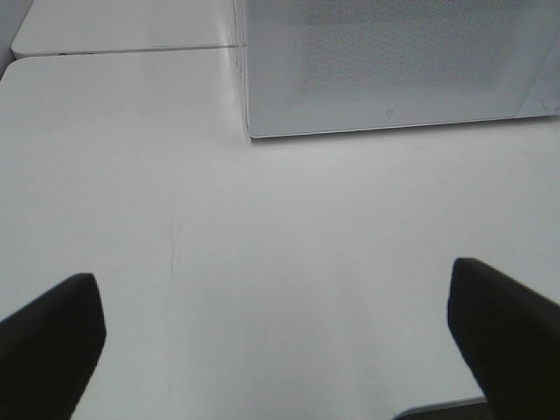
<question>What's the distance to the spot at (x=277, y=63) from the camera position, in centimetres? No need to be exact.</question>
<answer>46 centimetres.</answer>
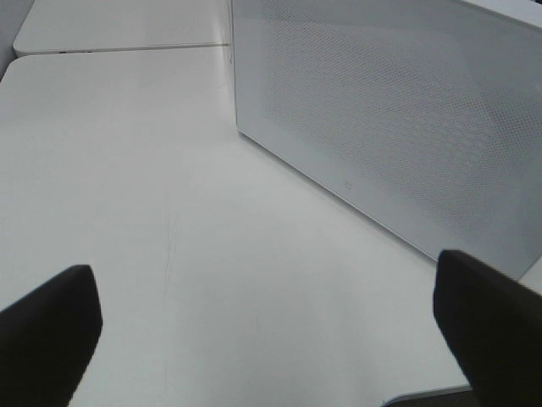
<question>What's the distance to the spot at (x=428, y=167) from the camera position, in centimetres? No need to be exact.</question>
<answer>35 centimetres.</answer>
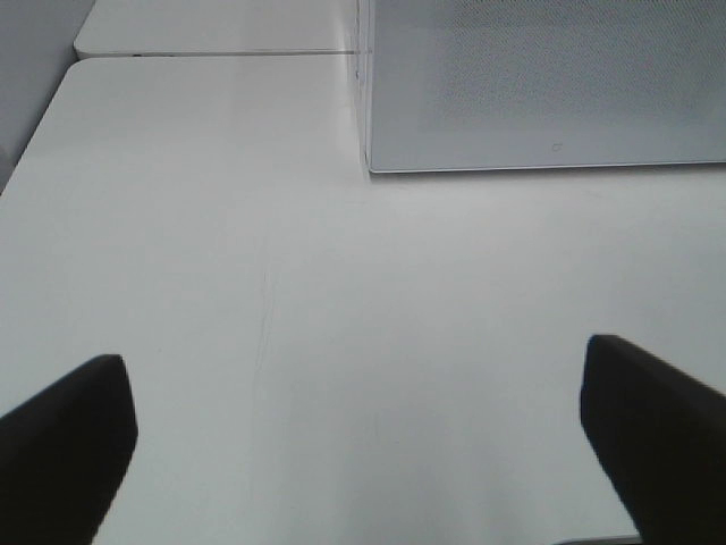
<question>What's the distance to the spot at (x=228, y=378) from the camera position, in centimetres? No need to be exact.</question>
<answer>41 centimetres.</answer>
